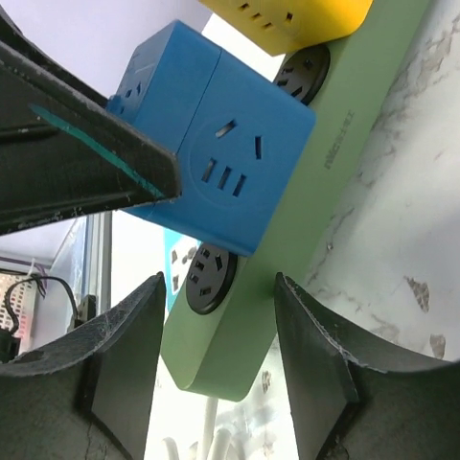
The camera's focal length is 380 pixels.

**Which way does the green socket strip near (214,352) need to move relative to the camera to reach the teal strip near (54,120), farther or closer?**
Closer

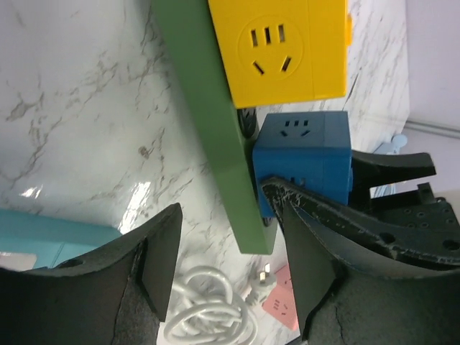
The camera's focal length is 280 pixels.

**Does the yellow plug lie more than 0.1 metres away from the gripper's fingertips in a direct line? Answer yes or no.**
No

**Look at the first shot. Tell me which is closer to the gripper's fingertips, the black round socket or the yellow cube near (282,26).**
The black round socket

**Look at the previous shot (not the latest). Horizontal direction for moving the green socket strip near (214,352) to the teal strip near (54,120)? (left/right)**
Left

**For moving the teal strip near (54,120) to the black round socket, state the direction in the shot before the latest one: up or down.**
Down

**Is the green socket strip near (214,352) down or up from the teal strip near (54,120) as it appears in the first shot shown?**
Down

